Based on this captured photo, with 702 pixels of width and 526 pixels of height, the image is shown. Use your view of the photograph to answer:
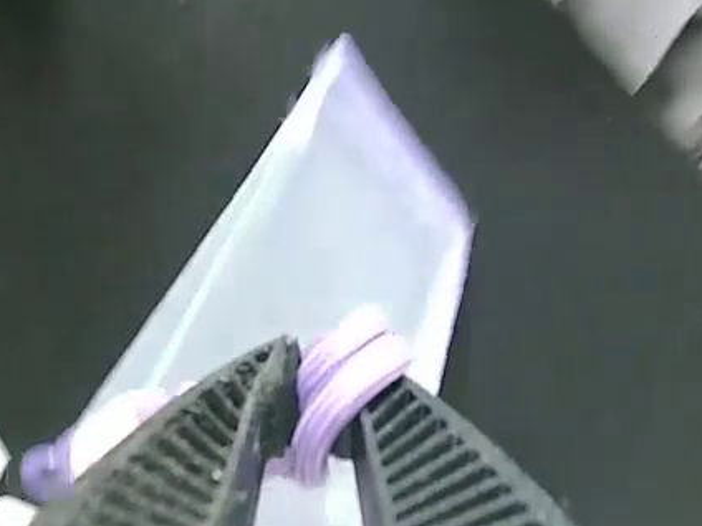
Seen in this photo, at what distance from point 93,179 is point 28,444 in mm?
123

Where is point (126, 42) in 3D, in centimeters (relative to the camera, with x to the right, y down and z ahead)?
(-11.5, -11.3, 38.3)

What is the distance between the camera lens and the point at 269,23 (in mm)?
408

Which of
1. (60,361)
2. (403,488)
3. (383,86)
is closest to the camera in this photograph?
(403,488)

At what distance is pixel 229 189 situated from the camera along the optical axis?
37.6cm

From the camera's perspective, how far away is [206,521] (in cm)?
9.2

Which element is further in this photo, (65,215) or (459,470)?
(65,215)

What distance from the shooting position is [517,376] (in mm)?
392

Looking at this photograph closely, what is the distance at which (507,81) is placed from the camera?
0.441m

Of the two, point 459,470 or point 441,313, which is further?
point 441,313

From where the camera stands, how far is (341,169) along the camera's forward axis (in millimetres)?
396

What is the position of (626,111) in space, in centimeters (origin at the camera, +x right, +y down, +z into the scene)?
(17.0, -9.3, 45.9)

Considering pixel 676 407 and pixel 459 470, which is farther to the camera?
pixel 676 407

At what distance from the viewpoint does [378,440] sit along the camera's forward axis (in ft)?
0.369

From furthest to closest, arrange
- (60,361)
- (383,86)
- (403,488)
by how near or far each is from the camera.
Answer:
(383,86), (60,361), (403,488)

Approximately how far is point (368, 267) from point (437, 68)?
13.0 cm

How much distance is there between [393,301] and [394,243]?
3.1cm

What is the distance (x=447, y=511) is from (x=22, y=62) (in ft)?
1.133

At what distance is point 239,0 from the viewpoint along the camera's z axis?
1.334 feet

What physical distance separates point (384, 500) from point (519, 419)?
30.1 cm

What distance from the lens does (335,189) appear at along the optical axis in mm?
392

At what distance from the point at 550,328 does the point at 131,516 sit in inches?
13.41

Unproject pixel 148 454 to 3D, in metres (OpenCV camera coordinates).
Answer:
(-0.027, 0.025, 0.101)
